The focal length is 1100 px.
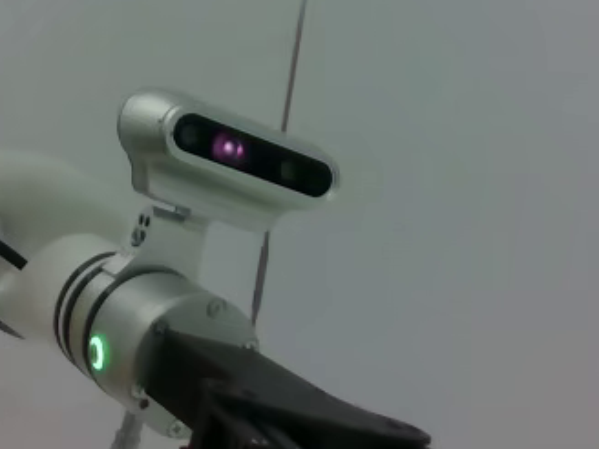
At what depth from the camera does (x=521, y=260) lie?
2.522 feet

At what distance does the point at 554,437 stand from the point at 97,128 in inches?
14.95

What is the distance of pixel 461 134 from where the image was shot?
2.456 feet

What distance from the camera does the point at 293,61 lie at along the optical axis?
2.368 feet

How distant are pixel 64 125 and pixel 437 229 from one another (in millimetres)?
259

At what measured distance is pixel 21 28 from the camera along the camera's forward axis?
2.273 ft

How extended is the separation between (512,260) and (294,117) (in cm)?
18.0

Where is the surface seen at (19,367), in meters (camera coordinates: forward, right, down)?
(0.724, -0.183, 0.093)

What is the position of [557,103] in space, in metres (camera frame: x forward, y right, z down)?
(0.757, 0.175, -0.083)

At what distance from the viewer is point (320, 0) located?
0.719m

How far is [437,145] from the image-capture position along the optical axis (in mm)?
747

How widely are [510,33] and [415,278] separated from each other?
0.177 metres

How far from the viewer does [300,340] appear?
75.1cm

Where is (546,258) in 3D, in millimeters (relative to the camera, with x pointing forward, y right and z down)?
(772, 169, 23)

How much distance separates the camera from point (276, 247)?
0.739 metres

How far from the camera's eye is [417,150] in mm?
745

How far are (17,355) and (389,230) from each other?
259mm

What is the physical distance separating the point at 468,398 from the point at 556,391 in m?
0.062
